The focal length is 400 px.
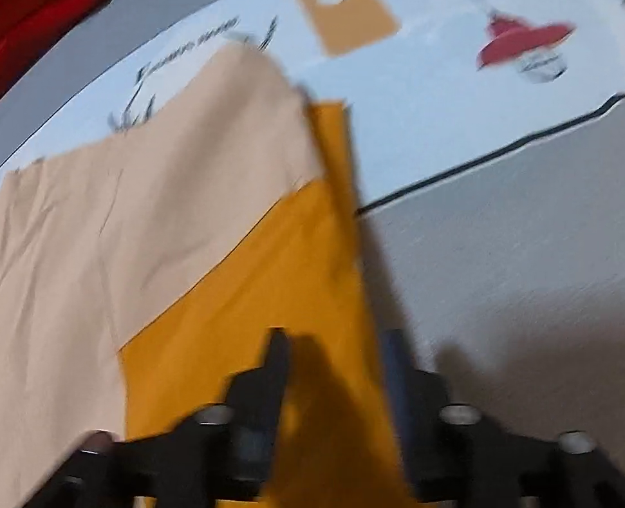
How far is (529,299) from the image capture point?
15.7 cm

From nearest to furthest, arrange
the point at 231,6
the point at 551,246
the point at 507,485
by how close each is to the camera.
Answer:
1. the point at 507,485
2. the point at 551,246
3. the point at 231,6

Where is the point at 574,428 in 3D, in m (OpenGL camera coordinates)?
(0.109, -0.076, -0.129)

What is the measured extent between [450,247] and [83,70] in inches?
19.65

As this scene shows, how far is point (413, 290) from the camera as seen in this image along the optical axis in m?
0.18

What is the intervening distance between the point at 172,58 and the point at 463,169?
295 millimetres

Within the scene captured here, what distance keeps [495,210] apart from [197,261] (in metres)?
0.14

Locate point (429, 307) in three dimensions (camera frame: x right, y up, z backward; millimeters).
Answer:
(53, -24, -173)

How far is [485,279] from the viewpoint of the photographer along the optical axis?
167 mm

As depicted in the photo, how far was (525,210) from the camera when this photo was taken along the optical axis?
6.72 inches

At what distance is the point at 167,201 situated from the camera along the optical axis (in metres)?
0.16

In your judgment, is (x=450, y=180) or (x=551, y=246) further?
(x=450, y=180)

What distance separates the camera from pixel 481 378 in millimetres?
153

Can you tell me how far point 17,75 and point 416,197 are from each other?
0.81m

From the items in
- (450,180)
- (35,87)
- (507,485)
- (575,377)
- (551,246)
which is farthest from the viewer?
(35,87)

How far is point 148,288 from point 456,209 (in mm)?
146

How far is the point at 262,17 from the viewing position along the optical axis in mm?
302

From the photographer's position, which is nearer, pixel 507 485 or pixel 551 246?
pixel 507 485

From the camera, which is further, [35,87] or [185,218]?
[35,87]

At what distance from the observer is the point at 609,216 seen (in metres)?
0.15

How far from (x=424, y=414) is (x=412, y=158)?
156mm

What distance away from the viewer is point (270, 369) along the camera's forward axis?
9.3 cm

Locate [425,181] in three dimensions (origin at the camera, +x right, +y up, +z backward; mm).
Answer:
(58, 37, -195)
